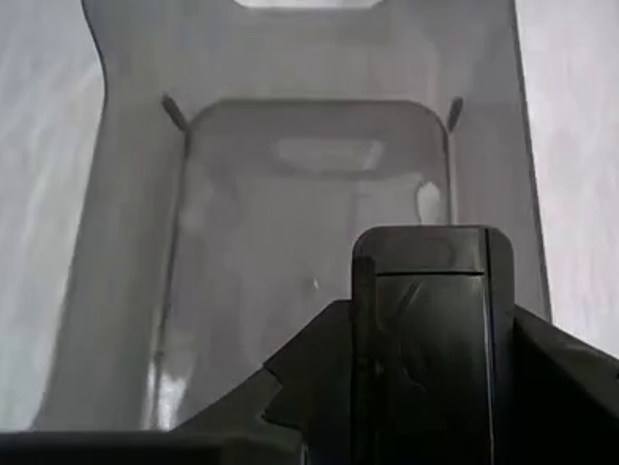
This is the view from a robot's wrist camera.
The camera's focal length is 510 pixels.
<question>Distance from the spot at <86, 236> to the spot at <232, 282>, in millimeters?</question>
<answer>68 mm.</answer>
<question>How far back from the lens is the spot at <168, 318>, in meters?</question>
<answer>0.215 m.</answer>
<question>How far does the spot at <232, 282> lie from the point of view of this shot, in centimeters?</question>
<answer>21.8 cm.</answer>
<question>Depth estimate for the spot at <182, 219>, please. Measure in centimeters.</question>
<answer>23.1 cm.</answer>
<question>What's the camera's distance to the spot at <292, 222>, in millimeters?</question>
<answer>224 mm.</answer>
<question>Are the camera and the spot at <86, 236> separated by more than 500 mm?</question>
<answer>No.</answer>
